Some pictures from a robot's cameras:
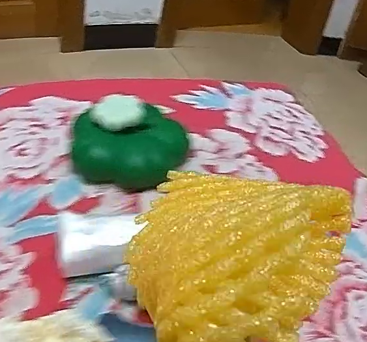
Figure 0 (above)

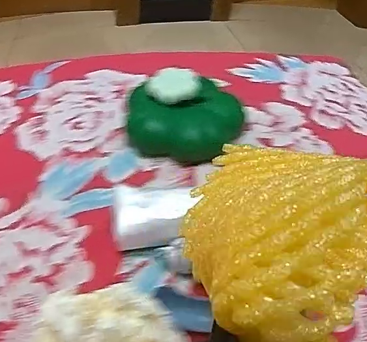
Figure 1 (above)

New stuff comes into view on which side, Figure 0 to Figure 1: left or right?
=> left
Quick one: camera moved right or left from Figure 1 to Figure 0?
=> right
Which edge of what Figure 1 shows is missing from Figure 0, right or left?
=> left
